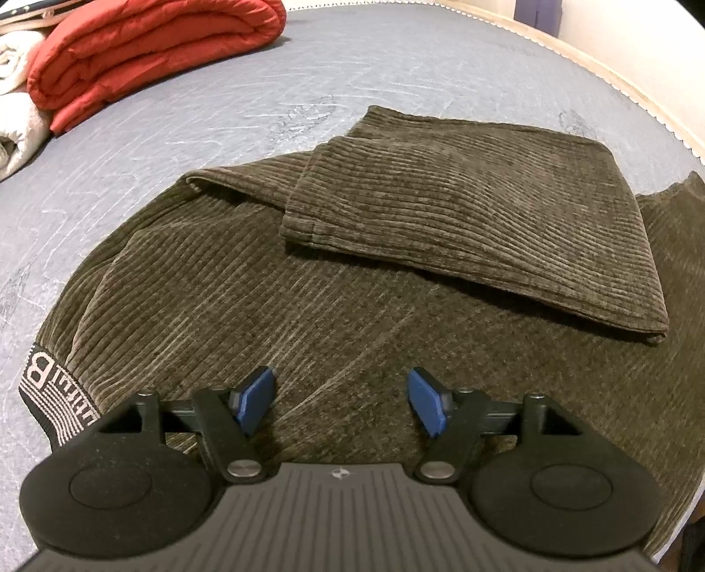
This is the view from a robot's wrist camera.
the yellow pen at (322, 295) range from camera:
yellow pen not visible
measured depth of the point at (382, 326):
19.4 centimetres
distance from camera to the point at (282, 362):
18.3 centimetres
